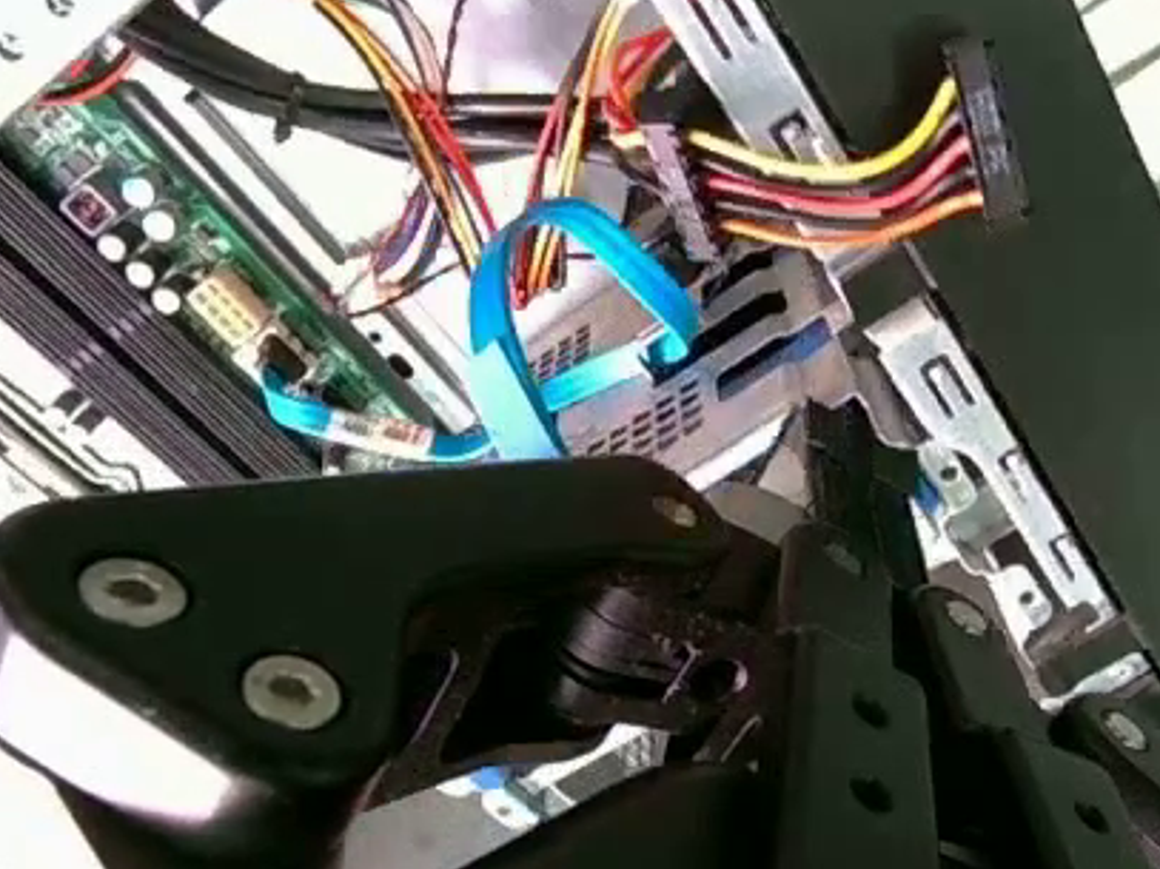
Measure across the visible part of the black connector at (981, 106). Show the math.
True size ≈ 2.3 cm
Edges: (966, 41), (1010, 220)
Size in pixels = √((1010 - 966)² + (220 - 41)²) = 184 px
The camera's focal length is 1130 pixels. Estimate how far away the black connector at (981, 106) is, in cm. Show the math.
Depth = focal length × true size / size in pixels = 1130 × 2.3 / 184 = 14.1 cm
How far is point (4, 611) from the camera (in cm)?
6.6
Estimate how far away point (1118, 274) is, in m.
0.18
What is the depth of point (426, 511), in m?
0.09
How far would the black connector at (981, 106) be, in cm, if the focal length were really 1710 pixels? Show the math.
Depth = focal length × true size / size in pixels = 1710 × 2.3 / 184 = 21.4 cm
